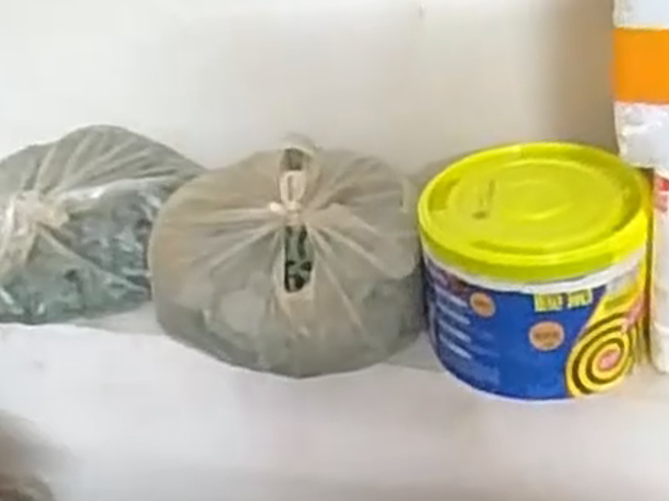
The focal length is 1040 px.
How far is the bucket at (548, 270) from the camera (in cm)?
64.3
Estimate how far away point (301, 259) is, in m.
0.63
